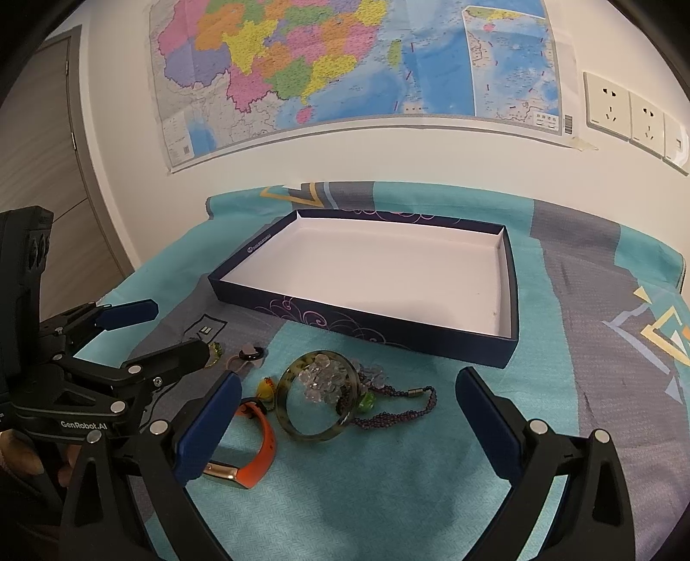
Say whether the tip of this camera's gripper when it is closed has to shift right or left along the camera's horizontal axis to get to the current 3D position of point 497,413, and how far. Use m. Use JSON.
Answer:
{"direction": "right", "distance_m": 0.049}

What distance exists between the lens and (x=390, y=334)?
19.1 cm

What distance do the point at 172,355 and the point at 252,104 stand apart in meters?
0.501

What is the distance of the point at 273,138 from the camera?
42.6 centimetres

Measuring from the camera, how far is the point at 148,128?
521 mm

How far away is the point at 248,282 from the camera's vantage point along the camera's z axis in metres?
0.297

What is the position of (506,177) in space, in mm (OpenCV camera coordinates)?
(237, -179, 309)

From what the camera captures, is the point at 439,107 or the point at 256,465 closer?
the point at 256,465

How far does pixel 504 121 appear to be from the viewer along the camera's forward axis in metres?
0.259

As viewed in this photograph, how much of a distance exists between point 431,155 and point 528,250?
199 millimetres

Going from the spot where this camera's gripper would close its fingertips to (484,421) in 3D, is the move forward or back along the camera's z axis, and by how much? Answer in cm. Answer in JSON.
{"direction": "back", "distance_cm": 5.1}

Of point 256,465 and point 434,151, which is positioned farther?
point 434,151

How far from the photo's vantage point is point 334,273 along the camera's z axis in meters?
0.285

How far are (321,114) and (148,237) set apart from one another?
99.7 cm

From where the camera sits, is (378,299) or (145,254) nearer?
(378,299)

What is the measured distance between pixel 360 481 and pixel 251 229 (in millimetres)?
430

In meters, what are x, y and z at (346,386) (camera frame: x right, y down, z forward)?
(0.000, 0.056, 0.162)

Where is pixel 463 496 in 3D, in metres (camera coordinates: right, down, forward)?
(0.065, 0.109, 0.105)

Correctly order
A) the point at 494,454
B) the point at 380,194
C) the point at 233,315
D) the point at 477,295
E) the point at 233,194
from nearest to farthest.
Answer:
the point at 494,454
the point at 477,295
the point at 233,315
the point at 380,194
the point at 233,194

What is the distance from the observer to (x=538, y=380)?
0.149m

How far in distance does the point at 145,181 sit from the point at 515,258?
3.577ft

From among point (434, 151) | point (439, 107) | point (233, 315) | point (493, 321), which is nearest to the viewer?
point (493, 321)

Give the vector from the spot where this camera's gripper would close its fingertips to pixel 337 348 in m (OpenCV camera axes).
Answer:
(-0.009, 0.003, 0.079)

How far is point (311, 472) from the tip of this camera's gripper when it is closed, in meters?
0.071

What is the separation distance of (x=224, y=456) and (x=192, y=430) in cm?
10.9

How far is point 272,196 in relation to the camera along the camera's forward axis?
48.8 centimetres

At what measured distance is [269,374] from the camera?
196 millimetres
